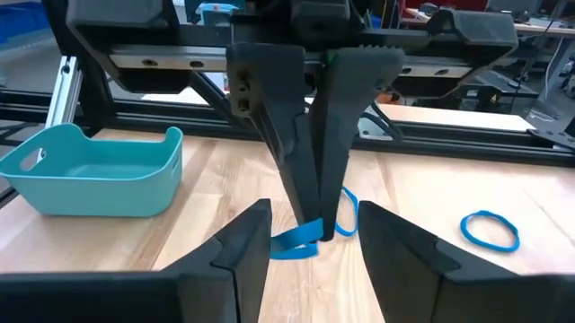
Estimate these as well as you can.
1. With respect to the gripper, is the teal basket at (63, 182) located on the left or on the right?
left
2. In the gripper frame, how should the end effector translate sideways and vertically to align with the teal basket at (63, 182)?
left: 0.211m, down: 0.050m
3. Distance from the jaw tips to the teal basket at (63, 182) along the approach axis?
roughly 0.137m
